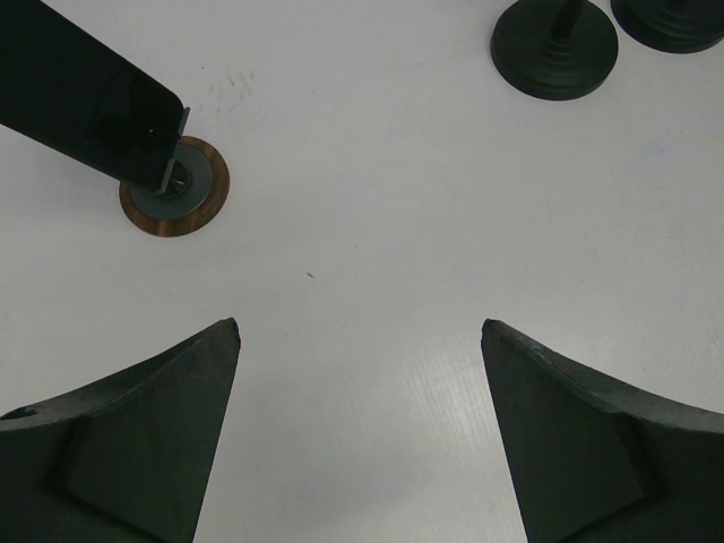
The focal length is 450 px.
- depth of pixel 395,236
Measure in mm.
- 363 millimeters
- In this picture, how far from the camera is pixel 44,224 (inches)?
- 14.7 inches
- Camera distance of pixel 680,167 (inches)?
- 14.7 inches
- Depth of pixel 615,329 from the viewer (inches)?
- 13.2 inches
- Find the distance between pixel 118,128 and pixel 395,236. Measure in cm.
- 21.0 centimeters
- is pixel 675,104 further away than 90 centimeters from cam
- no
